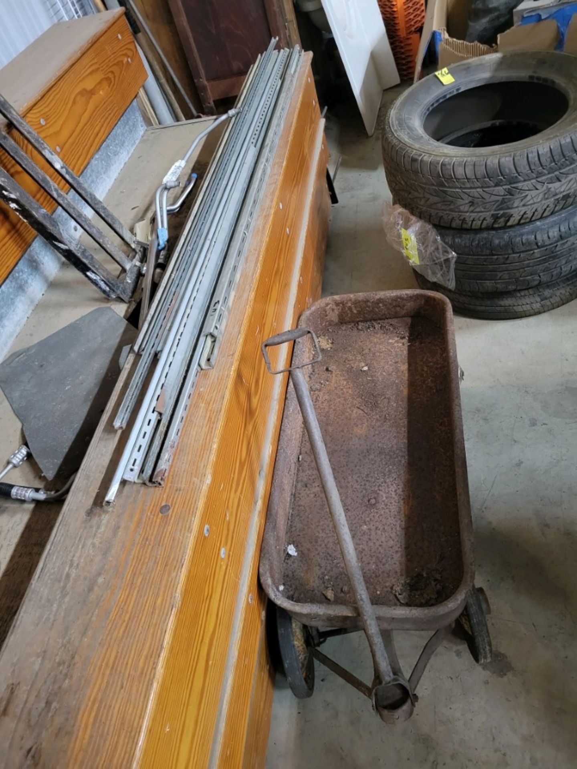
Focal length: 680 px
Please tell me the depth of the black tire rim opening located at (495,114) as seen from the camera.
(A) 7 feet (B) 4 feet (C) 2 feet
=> (A) 7 feet
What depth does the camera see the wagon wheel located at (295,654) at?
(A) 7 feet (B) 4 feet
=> (B) 4 feet
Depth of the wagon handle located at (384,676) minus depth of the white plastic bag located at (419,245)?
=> -2 feet
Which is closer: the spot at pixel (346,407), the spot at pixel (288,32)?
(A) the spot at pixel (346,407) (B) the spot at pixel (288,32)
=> (A) the spot at pixel (346,407)
